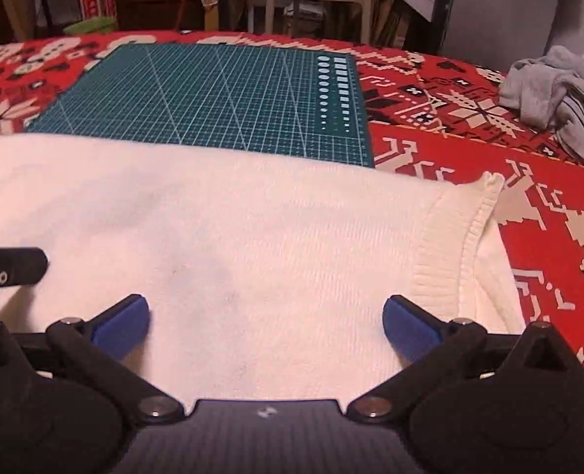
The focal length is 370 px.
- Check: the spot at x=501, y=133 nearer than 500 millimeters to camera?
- Yes
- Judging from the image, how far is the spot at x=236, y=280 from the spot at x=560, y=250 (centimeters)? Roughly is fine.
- Somewhere around 22 centimeters.
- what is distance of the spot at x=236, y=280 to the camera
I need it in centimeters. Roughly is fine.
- 16 centimeters, roughly.
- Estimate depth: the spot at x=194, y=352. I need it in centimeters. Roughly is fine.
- Looks like 14 centimeters.
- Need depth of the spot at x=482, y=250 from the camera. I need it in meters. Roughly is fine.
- Approximately 0.19 meters.
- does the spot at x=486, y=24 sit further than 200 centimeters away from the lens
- No
